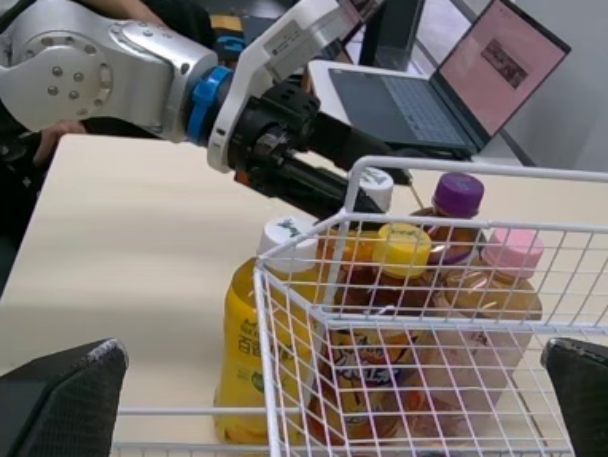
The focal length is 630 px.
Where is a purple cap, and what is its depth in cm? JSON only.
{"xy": [457, 198], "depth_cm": 38.0}
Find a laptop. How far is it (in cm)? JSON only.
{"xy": [451, 113], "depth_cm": 117.7}
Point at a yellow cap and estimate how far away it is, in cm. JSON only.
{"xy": [405, 246], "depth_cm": 32.5}
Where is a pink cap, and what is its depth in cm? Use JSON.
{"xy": [514, 250], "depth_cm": 34.0}
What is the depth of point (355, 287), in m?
0.32
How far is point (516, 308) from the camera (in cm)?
35.2
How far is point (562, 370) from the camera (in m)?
0.10
